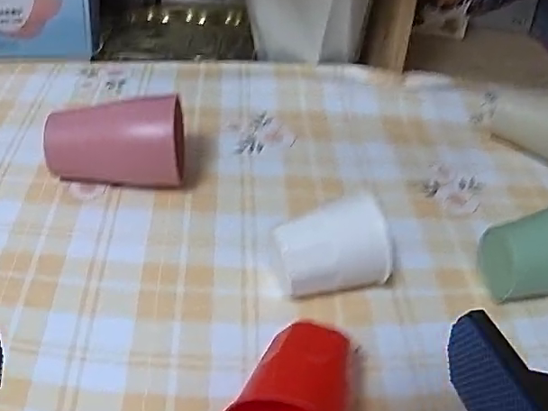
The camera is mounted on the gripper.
### The white cup at (333,249) is fixed in place; which horizontal direction should the pink cup at (127,142) be shifted to reach it?
Right

### Is the white cup at (333,249) too wide for the jaws at an opening of 5 inches? (yes/no)
No

### Is the pink cup at (127,142) broader than 6 inches? (yes/no)
No

### Which way, up or down in the image, would the white cup at (333,249) have to slide to end up at the pink cup at (127,142)?
Up

